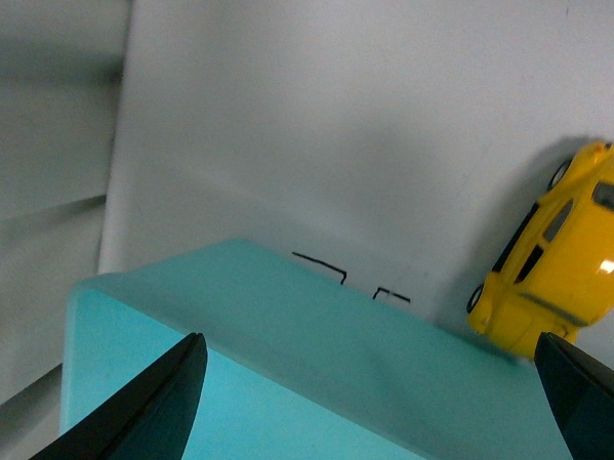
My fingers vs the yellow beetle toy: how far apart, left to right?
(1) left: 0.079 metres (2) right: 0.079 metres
2
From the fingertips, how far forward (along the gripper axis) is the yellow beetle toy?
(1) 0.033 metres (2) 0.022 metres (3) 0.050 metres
3
